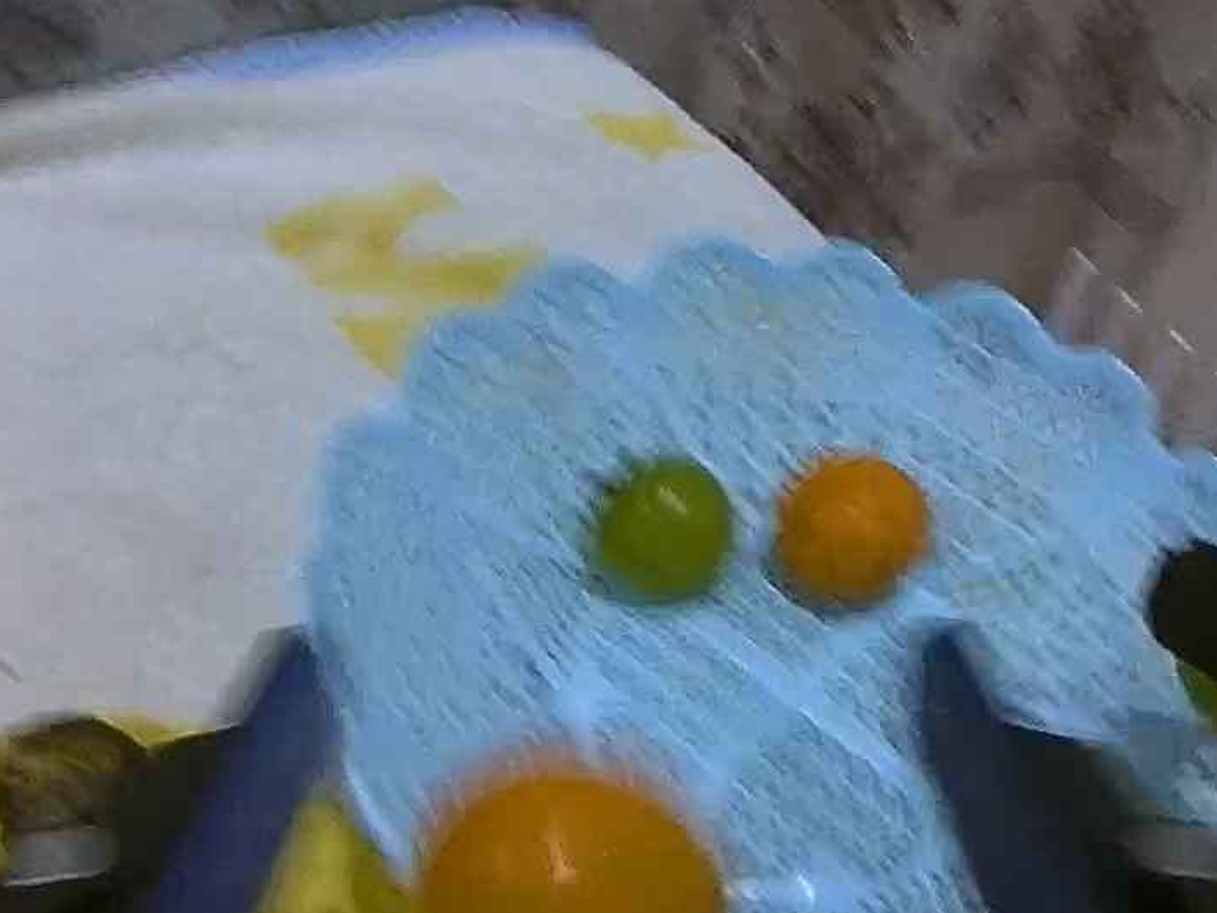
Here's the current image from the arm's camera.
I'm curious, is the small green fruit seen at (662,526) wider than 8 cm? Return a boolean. false
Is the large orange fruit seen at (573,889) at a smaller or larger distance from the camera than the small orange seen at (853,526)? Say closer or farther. closer
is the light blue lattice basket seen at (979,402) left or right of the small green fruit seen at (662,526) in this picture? right
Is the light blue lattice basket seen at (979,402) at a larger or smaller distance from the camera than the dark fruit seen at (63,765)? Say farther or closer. farther
